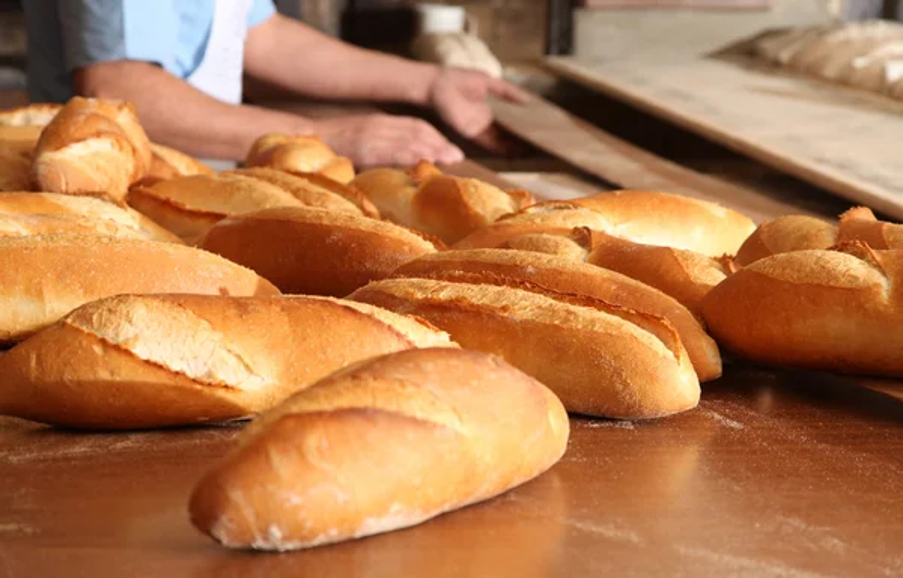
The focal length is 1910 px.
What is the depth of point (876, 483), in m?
1.19
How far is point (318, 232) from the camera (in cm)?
142.7
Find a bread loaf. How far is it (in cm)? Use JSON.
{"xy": [381, 452], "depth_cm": 109.1}
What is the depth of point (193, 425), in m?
1.23
